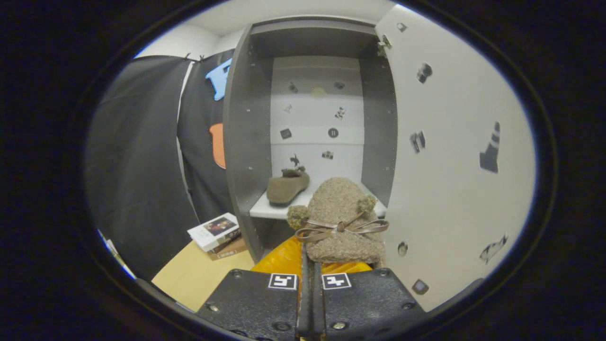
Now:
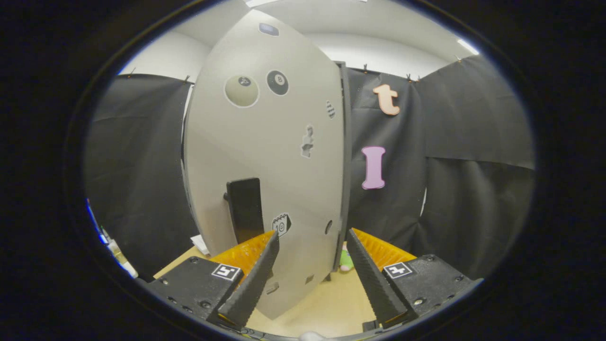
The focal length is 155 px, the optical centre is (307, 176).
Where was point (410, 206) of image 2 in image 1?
hidden
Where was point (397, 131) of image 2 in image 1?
hidden
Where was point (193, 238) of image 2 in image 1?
[190, 232]
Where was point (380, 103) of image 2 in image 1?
hidden
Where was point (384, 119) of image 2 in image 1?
hidden
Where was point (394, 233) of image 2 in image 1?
hidden
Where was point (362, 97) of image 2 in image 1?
hidden
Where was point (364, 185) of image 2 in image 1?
hidden
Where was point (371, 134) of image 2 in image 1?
hidden
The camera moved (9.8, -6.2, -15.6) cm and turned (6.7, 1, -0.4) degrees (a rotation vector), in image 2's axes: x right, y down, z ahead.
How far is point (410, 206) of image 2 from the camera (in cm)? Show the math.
Same point in image 1: hidden, so can't triangulate
Depth ≈ 99.7 cm
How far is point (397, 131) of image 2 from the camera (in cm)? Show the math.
Same point in image 1: hidden, so can't triangulate
Depth ≈ 92.8 cm
